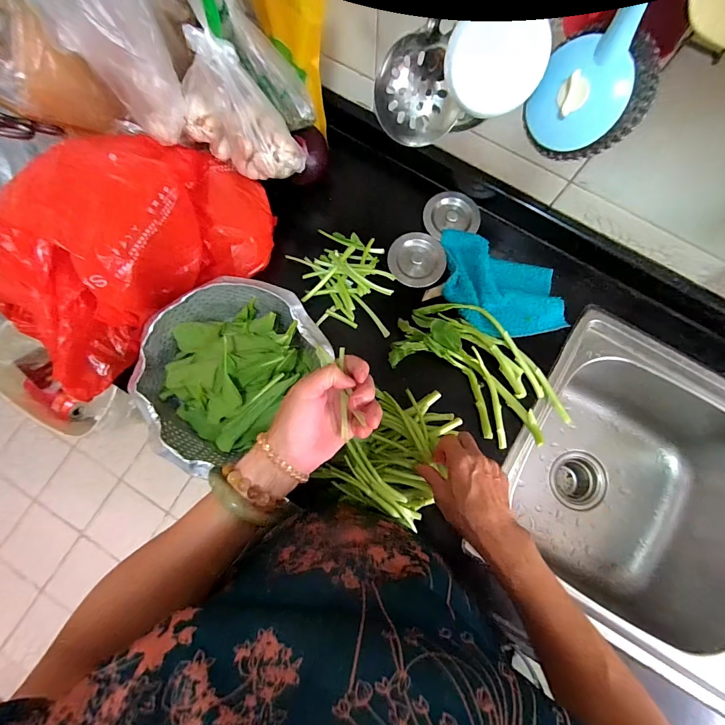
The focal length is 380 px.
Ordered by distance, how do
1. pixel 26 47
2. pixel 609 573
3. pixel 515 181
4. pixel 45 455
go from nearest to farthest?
pixel 26 47
pixel 515 181
pixel 609 573
pixel 45 455

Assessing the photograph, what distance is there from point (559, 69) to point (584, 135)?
1.86 inches

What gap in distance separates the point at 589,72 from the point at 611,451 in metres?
0.741

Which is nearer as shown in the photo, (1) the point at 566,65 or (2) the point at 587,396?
(1) the point at 566,65

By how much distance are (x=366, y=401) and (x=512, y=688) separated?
0.758ft

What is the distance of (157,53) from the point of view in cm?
38.2

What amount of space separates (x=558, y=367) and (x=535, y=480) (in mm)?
300

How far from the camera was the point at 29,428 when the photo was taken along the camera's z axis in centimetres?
134.0

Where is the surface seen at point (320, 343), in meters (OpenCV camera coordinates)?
(-0.053, -0.024, 0.477)

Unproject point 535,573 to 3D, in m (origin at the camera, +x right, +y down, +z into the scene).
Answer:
(0.166, 0.202, 0.362)

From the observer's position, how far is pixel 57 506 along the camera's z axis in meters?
1.347

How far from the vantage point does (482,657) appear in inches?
8.04

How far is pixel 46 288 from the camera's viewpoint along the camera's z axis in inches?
16.10

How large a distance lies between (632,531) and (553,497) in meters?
0.163

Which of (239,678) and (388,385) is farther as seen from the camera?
(388,385)

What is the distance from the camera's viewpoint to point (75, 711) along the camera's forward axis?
0.541ft

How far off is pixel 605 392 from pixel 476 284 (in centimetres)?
44.5

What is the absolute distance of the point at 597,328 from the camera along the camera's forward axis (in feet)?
1.949

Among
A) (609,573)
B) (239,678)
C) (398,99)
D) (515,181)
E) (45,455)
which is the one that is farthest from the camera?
(45,455)

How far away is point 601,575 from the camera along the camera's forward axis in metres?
0.733

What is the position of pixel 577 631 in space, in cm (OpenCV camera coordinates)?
(18.9, 23.8, 33.4)

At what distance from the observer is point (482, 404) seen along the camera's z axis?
21.45 inches

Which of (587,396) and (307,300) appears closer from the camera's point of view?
(307,300)
